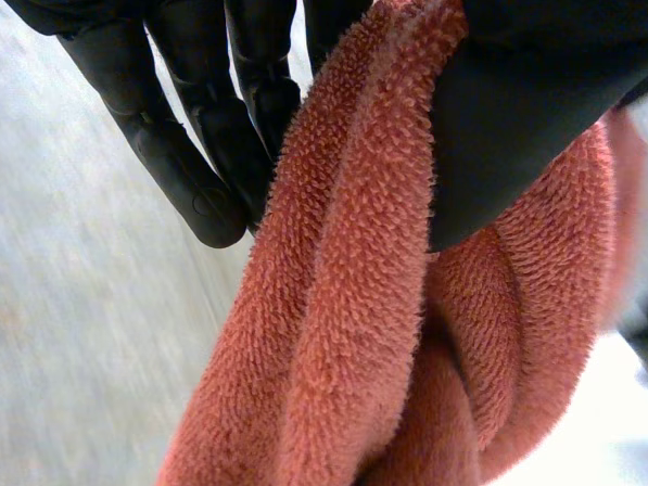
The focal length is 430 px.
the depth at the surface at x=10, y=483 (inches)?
About 19.6 in.

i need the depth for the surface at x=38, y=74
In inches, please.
About 24.2 in.

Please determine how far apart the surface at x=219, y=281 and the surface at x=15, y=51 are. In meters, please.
About 0.445 m.

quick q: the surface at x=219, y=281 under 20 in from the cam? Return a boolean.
False

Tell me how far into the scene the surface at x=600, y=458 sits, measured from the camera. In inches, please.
About 20.2 in.

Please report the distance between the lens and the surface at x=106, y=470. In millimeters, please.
About 532 mm.

